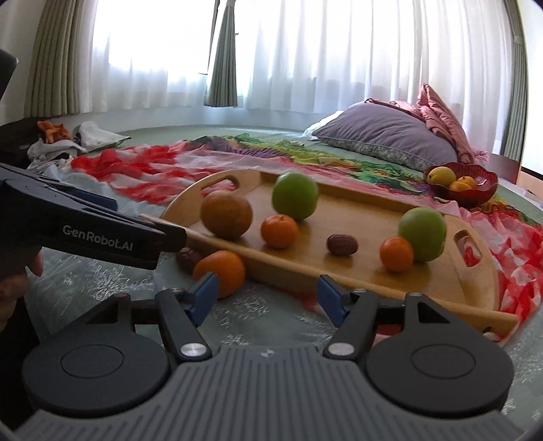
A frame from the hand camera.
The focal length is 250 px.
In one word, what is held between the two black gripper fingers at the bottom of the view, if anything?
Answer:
Nothing
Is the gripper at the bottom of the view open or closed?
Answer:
The gripper is open.
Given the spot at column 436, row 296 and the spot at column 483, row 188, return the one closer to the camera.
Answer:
the spot at column 436, row 296
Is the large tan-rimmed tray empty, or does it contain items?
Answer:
It contains items
